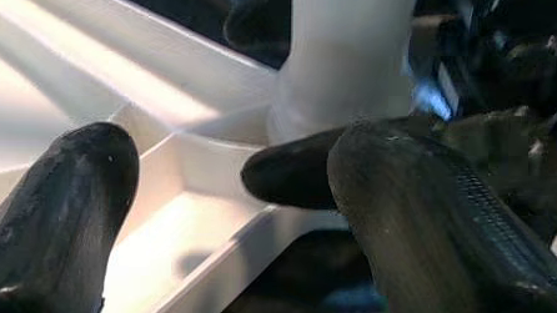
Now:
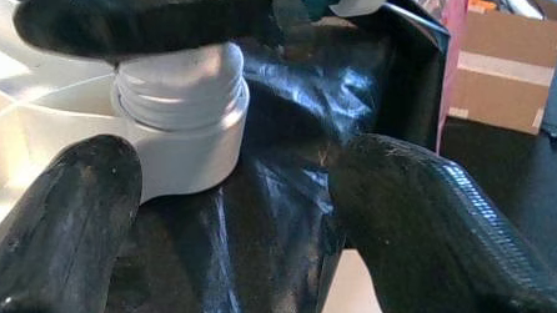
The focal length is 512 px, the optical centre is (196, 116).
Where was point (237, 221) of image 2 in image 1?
hidden
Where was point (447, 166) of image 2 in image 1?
on the gripper
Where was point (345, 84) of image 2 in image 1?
hidden
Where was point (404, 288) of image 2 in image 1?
on the gripper
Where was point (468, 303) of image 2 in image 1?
on the gripper
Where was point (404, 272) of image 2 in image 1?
on the gripper
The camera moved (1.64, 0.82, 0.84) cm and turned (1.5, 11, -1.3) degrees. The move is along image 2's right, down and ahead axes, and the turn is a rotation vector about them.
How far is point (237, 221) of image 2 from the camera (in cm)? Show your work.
In image 1: hidden, so can't triangulate
Depth ≈ 18.4 cm
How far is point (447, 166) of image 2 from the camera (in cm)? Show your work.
In image 1: it moves with the camera, so can't triangulate
Depth ≈ 7.5 cm
